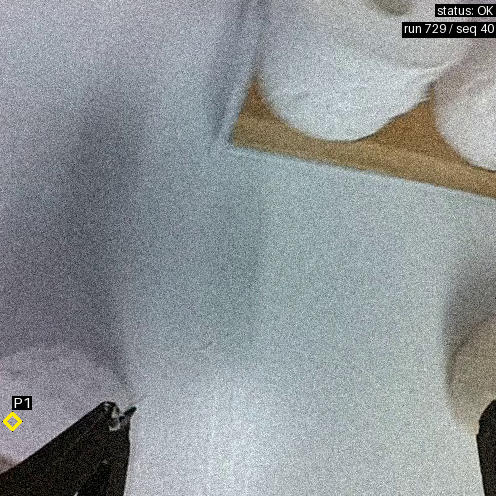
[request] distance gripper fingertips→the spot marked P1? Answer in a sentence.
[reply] It measures 116 mm.
